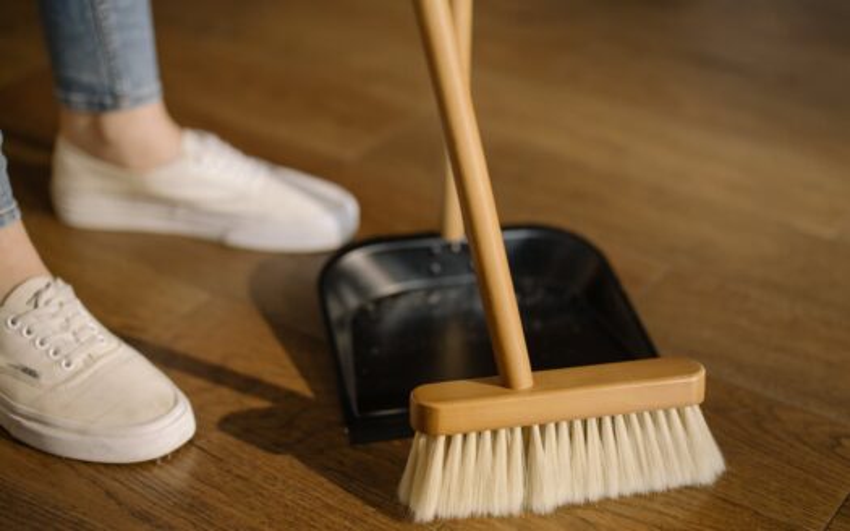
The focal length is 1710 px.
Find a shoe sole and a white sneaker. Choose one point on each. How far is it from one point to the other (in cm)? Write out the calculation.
Shoe sole: at (190, 222), depth ≈ 147.7 cm
White sneaker: at (204, 198), depth ≈ 146.4 cm
Gap across the image ≈ 2.5 cm
Depth gap = 147.7 - 146.4 = 1.3 cm
Total distance = sqrt(gap across the image^2 + depth gap^2) = sqrt(2.5^2 + 1.3^2) = 2.8 cm
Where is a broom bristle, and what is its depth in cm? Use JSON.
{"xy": [557, 463], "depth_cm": 117.4}
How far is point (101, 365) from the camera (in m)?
1.249
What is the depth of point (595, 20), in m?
1.928
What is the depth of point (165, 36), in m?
1.850
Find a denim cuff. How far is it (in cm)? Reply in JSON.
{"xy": [109, 99], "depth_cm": 141.8}
